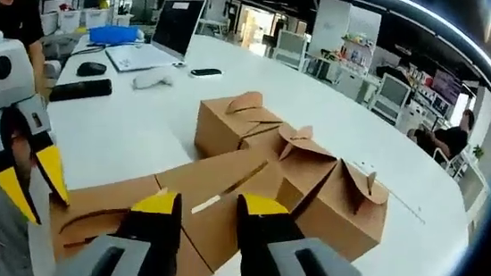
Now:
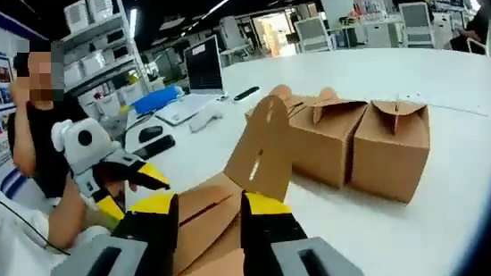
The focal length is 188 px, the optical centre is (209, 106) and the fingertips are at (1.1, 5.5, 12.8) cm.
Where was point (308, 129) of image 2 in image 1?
[272, 162]
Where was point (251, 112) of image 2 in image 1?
[210, 103]
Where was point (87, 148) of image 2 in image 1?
[0, 83]
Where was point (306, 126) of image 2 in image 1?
[270, 156]
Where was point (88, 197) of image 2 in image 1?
out of view
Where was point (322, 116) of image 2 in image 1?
[290, 153]
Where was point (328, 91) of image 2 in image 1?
[307, 131]
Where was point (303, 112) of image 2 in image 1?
[269, 135]
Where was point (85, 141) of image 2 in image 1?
[1, 72]
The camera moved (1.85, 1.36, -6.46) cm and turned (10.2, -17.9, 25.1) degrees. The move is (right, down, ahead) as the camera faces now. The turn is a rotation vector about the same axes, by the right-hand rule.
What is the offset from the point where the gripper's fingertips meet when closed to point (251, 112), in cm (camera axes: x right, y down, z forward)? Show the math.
Same point in image 1: (210, 103)
Lens distortion: small
Without the rotation = (210, 103) rotated by (-10.2, 17.9, -25.1) degrees = (275, 123)
Shift in x = 275 - 251 = 24 px
Pixels from centre = 275 - 209 = 66 px
Depth = (focal length * move right - pixels from centre * move ahead) / shift = (188 * 1.85 - 66 * (-6.46)) / 24 = (347.8 - (-426.36)) / 24 = 774.16 / 24 = 32.3 cm
Right of the camera = (x - centre x) * depth / focal length = (251 - 209) * 32.3 / 188 = 7.2 cm
Down from the camera = (y - centre y) * depth / focal length = (112 - 106) * 32.3 / 188 = 1.0 cm
Offset = (right, down, depth) - fingertips = (7.2, 1.0, 32.3) - (1.1, 5.5, 12.8) = (6.1, -4.5, 19.5) cm
Between the fingers? no
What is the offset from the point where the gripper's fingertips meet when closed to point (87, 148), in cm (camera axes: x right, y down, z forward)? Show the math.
Same point in image 1: (0, 83)
Lens distortion: too large to triangulate
Depth by eye ~ 19.9 cm
Right of the camera ~ -15.6 cm
Down from the camera ~ 5.4 cm
Offset = (right, down, depth) - fingertips = (-15.6, 5.4, 19.9) - (1.1, 5.5, 12.8) = (-16.7, -0.1, 7.1) cm
Between the fingers? no
